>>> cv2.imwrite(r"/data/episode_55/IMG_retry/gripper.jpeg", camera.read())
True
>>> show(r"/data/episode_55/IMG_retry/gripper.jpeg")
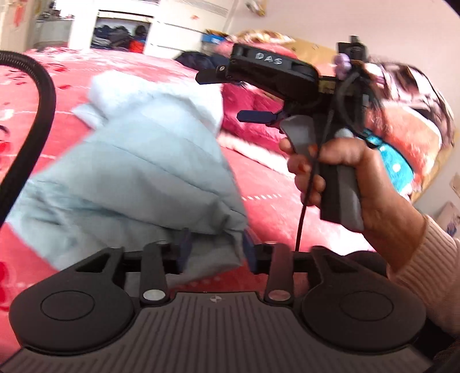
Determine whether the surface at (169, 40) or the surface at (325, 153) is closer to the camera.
surface at (325, 153)
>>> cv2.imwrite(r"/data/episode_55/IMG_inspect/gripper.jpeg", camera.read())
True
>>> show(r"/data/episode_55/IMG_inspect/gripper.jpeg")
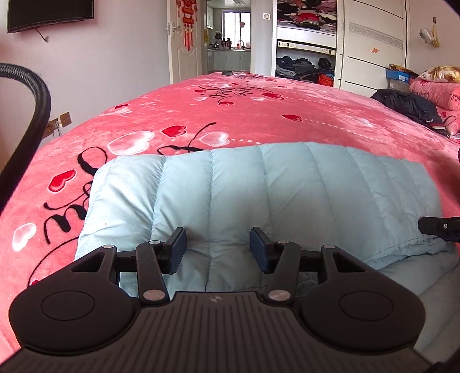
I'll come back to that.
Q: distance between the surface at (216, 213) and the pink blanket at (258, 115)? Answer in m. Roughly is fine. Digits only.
0.39
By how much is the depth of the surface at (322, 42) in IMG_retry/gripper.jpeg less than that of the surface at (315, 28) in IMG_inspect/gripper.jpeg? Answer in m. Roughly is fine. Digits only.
0.62
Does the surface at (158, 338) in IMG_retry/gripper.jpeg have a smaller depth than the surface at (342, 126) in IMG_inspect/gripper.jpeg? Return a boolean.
true
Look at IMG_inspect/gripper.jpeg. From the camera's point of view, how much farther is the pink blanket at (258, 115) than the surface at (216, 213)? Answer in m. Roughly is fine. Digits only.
0.33
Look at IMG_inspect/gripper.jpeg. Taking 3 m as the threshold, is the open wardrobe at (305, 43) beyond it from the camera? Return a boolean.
false
